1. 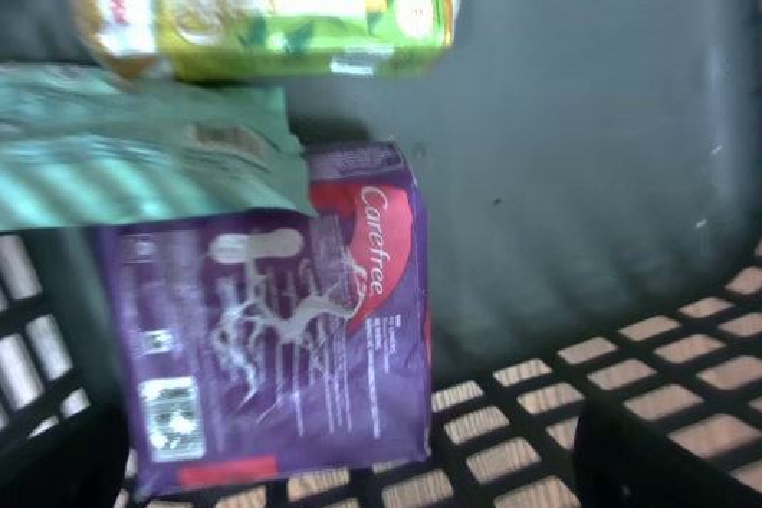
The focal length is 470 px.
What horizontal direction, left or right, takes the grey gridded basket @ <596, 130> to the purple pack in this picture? left
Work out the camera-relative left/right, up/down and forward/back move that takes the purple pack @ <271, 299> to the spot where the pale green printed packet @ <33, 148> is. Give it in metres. 0.065 metres left, 0.046 metres up, 0.028 metres back
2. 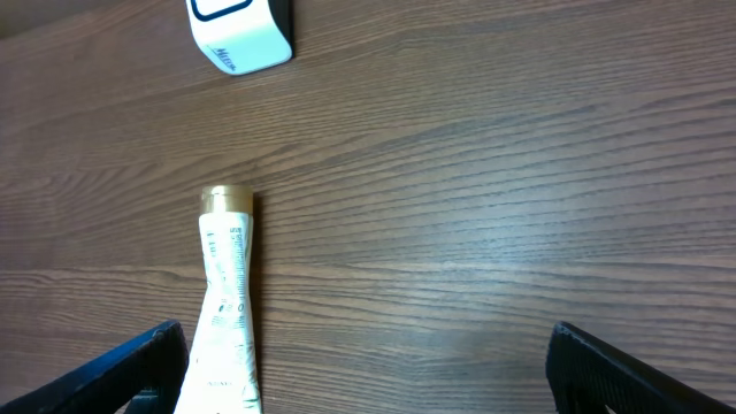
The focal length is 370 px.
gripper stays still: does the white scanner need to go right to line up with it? yes
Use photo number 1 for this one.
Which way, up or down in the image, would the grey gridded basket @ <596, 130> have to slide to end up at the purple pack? down
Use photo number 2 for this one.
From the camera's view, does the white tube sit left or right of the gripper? left
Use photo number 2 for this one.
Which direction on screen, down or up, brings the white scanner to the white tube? down
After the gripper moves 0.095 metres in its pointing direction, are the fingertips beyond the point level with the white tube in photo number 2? no
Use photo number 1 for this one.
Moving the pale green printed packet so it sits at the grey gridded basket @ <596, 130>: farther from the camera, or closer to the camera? farther
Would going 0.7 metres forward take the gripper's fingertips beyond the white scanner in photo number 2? yes
